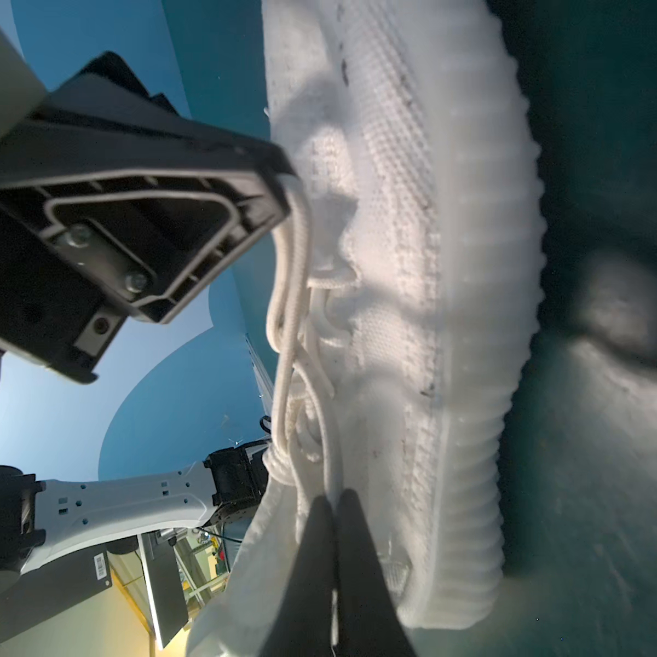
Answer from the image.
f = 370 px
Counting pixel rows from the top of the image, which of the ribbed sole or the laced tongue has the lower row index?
the ribbed sole

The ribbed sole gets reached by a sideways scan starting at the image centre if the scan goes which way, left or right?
right

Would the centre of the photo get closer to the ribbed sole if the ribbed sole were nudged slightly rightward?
no

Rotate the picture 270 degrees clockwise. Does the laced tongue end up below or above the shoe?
below

